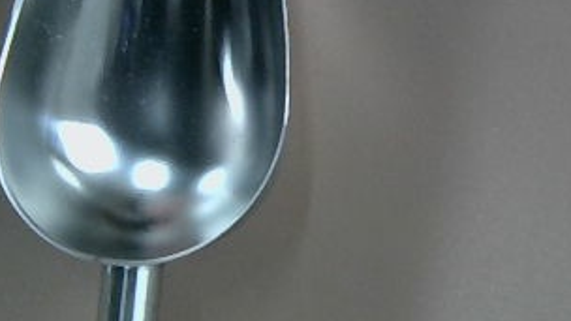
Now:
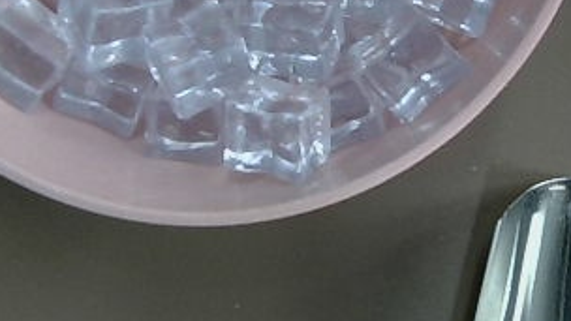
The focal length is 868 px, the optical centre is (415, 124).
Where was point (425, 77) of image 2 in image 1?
out of view
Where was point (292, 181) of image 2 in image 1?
out of view
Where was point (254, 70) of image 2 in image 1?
out of view
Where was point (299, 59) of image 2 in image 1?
out of view
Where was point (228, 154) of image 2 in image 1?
out of view
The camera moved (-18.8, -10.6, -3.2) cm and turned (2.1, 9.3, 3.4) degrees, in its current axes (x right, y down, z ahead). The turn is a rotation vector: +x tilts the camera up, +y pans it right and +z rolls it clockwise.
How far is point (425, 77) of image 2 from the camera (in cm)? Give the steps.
Match in image 1: out of view, so can't triangulate
Depth ≈ 23.9 cm
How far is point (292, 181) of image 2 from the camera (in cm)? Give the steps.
Match in image 1: out of view, so can't triangulate
Depth ≈ 23.0 cm
